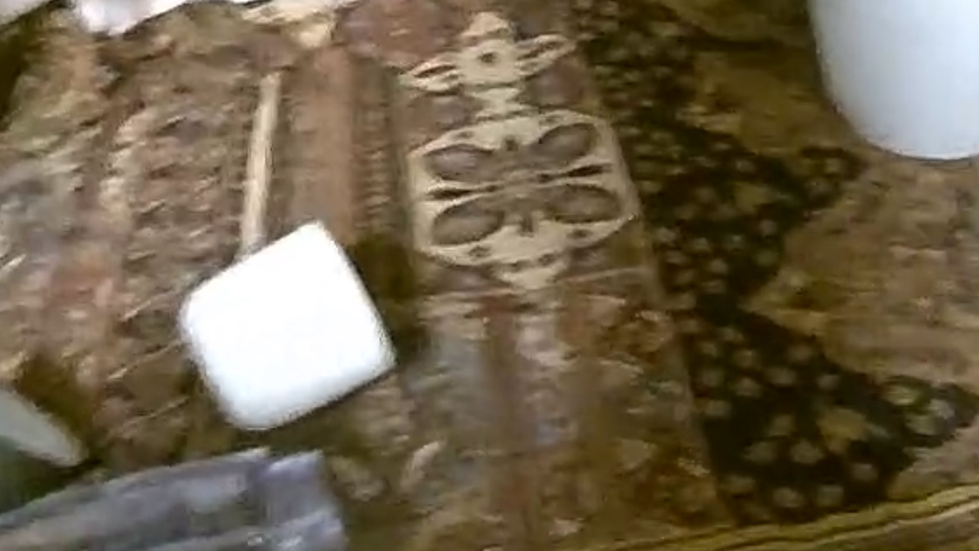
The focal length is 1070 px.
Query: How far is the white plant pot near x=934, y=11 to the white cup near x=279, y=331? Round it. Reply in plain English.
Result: 12 inches
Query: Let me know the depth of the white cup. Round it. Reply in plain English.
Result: Depth: 16 inches.
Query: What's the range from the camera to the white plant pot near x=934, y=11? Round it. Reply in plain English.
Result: The camera is 16 inches from the white plant pot near x=934, y=11.
